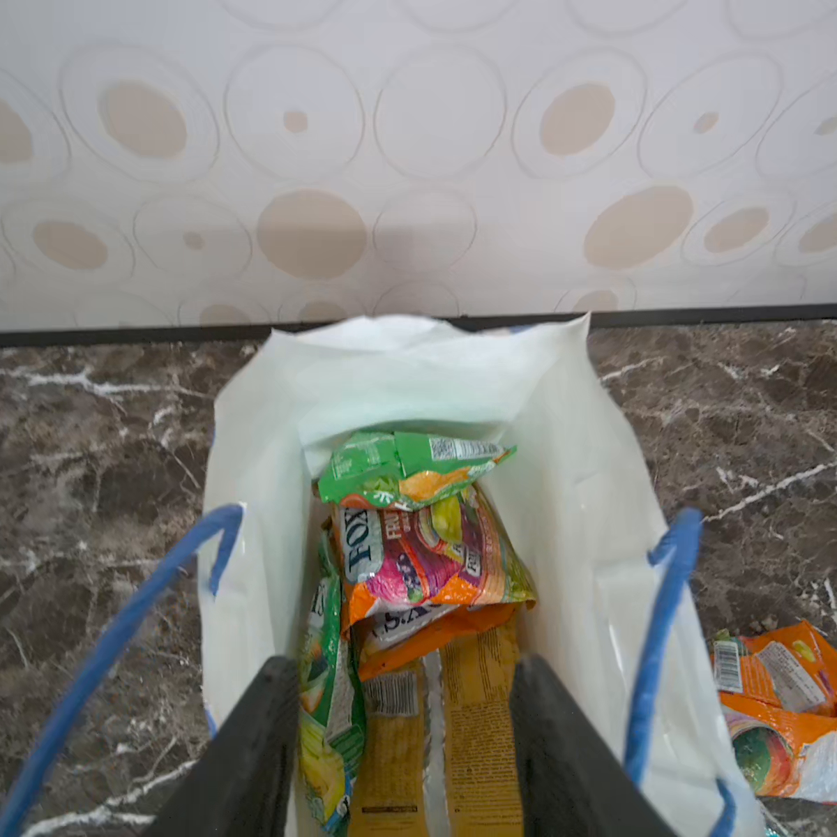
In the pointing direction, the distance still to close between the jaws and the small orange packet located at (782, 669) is 0.191 m.
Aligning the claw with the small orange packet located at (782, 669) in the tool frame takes 0.312 m to the right and 0.259 m down.
